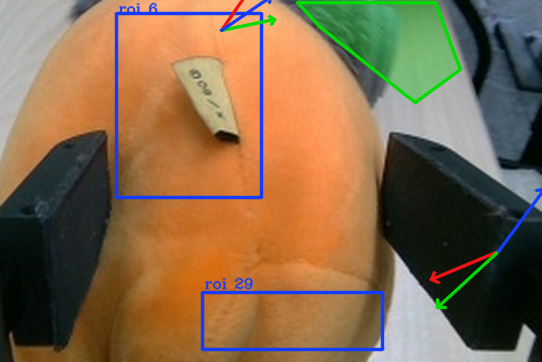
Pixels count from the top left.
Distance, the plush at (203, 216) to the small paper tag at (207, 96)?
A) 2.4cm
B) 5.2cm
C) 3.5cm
A) 2.4cm
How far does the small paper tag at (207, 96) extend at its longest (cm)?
2.0cm.
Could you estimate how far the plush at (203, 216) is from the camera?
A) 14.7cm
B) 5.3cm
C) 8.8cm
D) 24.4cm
C) 8.8cm
